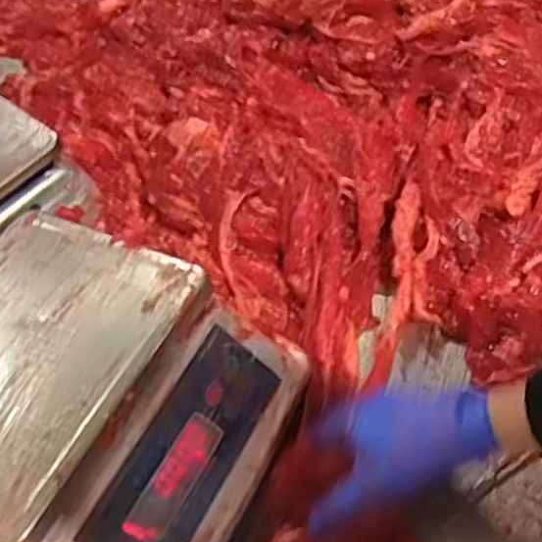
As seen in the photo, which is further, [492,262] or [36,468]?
[492,262]

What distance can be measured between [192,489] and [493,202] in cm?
34.6

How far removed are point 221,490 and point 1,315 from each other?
0.196 m

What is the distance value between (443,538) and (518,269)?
9.39 inches

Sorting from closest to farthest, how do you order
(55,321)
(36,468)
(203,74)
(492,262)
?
1. (36,468)
2. (55,321)
3. (492,262)
4. (203,74)

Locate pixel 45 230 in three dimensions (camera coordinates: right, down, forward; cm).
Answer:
(-16.5, -3.2, 58.5)

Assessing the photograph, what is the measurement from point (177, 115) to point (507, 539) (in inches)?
18.95

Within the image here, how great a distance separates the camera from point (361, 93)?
701mm

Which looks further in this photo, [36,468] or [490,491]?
[490,491]

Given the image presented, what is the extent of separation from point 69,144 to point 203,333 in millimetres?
320

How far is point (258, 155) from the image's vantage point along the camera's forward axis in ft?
2.221

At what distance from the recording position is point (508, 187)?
619 mm

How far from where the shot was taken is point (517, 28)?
649 mm

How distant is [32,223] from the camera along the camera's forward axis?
59.3 cm

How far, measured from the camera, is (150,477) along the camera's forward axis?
1.680 ft

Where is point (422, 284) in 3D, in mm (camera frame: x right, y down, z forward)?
(135, 12, 624)

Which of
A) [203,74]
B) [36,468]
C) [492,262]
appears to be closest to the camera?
[36,468]

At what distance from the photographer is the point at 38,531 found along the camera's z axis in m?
0.460

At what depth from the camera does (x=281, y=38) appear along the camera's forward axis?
2.352ft

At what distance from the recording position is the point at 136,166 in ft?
2.387

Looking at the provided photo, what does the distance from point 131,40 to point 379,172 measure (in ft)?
1.109

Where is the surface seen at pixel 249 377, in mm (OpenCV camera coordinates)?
(-13, 79, 556)

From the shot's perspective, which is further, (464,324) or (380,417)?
(464,324)
